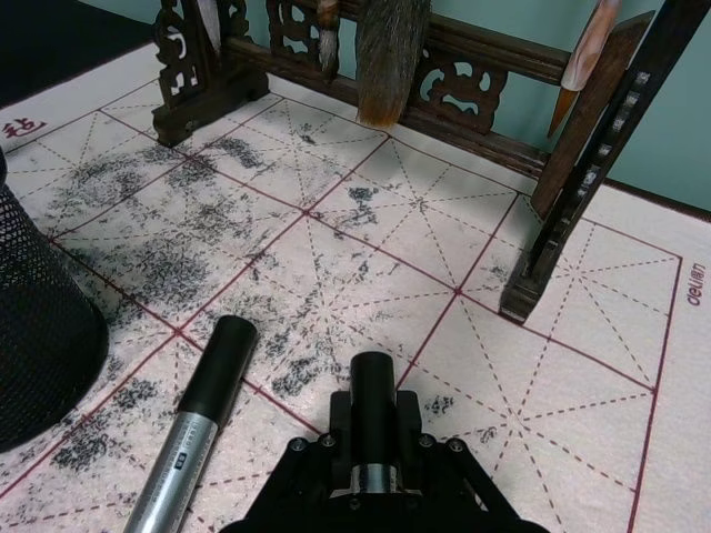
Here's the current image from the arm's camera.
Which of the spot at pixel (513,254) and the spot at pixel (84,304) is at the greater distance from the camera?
the spot at pixel (513,254)

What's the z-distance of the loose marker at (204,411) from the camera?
~16.6 cm

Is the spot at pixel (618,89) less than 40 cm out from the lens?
yes

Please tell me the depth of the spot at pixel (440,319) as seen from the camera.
~21.6 cm

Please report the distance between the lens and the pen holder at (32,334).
~15.4 cm

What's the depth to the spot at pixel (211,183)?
~27.6 cm

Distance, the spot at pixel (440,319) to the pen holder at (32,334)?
~16.9 cm

